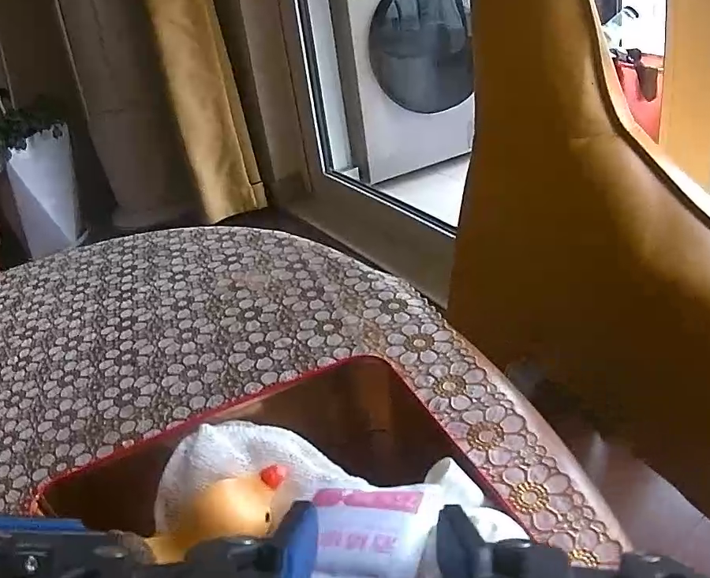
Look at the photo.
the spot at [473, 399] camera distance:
0.3 m
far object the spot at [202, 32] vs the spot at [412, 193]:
The spot at [412, 193]
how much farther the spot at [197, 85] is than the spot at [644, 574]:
1.4 m
